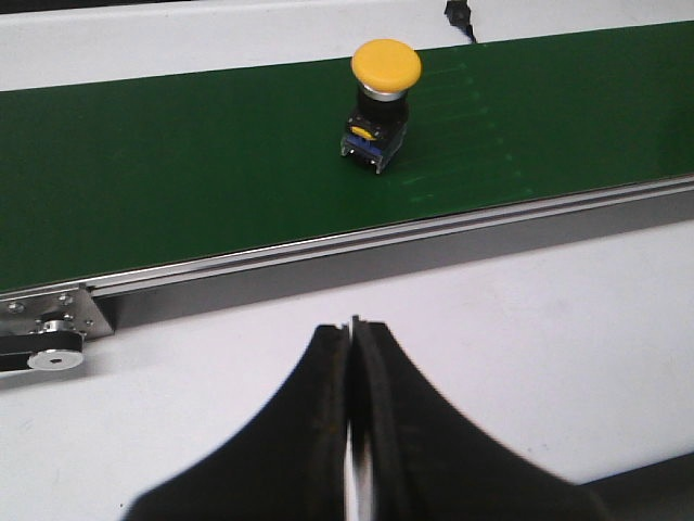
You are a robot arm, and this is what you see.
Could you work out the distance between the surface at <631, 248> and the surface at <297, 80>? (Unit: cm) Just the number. 28.3
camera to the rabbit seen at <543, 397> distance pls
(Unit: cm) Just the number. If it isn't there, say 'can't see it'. can't see it
